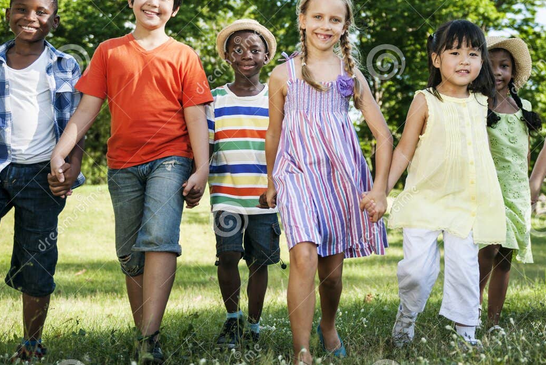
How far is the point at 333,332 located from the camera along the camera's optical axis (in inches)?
179

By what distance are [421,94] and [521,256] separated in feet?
5.29

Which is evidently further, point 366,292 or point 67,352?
point 366,292

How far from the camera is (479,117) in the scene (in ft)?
15.4

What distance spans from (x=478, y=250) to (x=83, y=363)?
257cm

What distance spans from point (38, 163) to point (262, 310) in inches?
91.3

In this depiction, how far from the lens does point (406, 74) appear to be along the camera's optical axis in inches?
733

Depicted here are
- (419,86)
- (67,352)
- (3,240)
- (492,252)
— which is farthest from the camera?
(419,86)

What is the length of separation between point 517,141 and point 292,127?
6.77 feet

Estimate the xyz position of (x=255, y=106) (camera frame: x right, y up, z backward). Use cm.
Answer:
(-13, 55, -513)

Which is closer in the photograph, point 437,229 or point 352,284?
point 437,229

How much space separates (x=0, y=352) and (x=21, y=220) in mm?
846

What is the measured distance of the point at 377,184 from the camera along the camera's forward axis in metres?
4.21

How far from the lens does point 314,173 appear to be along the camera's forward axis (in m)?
4.25

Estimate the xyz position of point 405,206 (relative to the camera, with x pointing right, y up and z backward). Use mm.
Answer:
(874, -159, -4641)

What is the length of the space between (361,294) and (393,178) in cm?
308

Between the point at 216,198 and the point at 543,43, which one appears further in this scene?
the point at 543,43

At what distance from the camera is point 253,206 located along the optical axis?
4965 mm

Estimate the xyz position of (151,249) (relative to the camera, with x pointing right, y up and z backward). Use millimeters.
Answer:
(-695, -382, -4137)

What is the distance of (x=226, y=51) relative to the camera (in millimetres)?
5417

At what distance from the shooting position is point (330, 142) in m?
4.29

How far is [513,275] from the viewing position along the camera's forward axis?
9940 millimetres

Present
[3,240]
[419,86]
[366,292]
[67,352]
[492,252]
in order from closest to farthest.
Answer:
[67,352] → [492,252] → [366,292] → [3,240] → [419,86]
